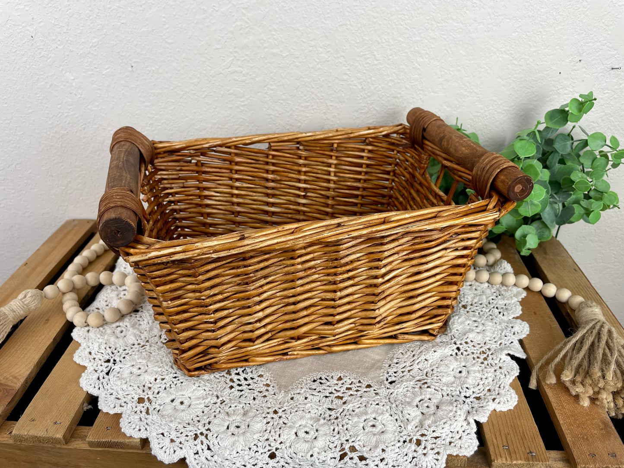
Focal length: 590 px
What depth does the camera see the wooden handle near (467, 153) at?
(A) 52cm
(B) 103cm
A
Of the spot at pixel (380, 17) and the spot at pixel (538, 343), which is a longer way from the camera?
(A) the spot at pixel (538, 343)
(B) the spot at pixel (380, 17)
B
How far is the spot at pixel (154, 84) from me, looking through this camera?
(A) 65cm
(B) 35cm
A
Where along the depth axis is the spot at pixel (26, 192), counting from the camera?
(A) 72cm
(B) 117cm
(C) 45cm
A
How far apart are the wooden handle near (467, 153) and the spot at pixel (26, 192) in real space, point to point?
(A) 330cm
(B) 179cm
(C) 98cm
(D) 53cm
D
